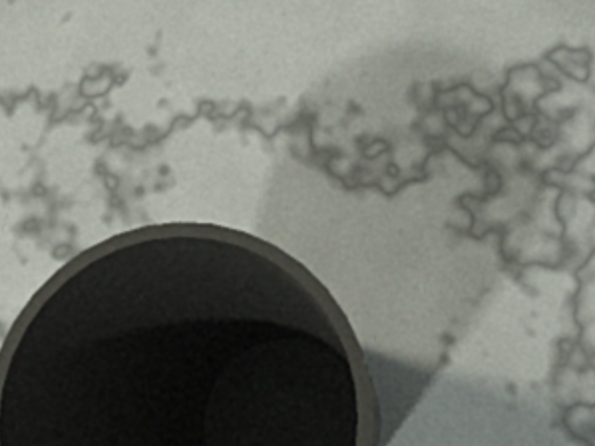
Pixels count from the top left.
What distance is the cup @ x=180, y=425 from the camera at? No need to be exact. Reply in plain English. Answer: The cup @ x=180, y=425 lies at roughly 0.29 meters from the camera.
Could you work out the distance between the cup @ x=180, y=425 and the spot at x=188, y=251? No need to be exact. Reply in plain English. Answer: The straight-line distance between the cup @ x=180, y=425 and the spot at x=188, y=251 is 0.09 meters.
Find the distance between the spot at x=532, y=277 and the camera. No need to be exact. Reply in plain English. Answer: The distance between the lens and the spot at x=532, y=277 is 0.30 meters.
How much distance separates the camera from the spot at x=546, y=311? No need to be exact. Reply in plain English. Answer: From the lens, the spot at x=546, y=311 is about 0.30 meters away.
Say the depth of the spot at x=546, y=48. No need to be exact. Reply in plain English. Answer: The camera sees the spot at x=546, y=48 at a depth of 0.32 meters.
